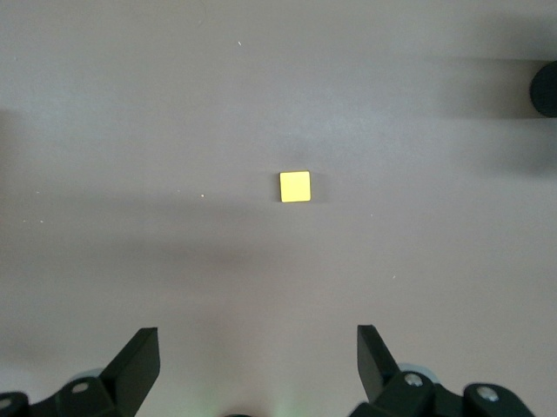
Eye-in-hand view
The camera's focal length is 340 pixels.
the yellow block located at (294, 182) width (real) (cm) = 5.0
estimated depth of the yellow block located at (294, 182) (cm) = 57.0
